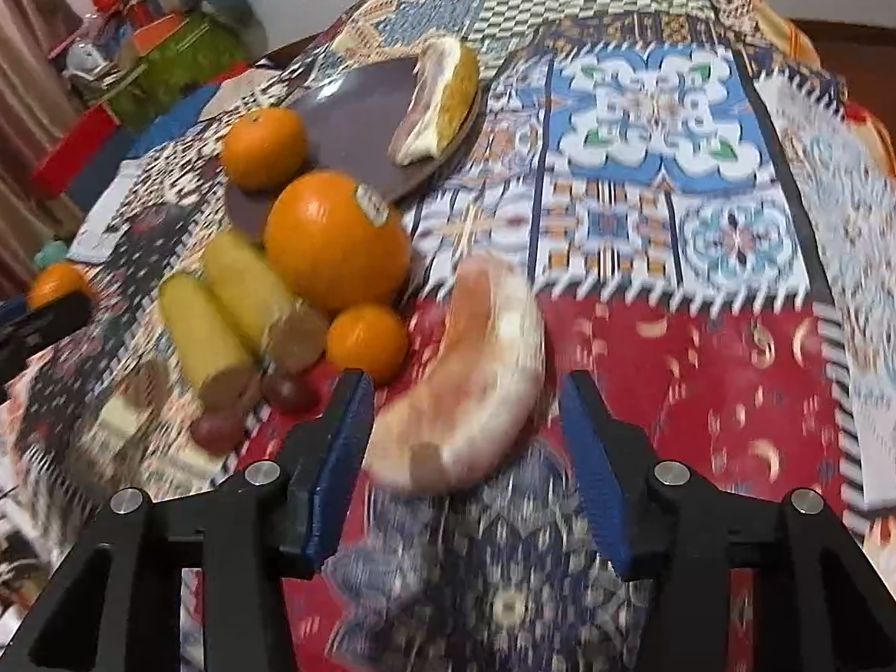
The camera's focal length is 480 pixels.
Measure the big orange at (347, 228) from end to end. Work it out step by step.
Physical size ≈ 5.5 cm
Edges: (302, 297), (373, 190)
Size in pixels = √((373 - 302)² + (297 - 190)²) = 128 px
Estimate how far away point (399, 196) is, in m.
0.250
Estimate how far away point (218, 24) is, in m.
1.461
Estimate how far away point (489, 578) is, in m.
0.126
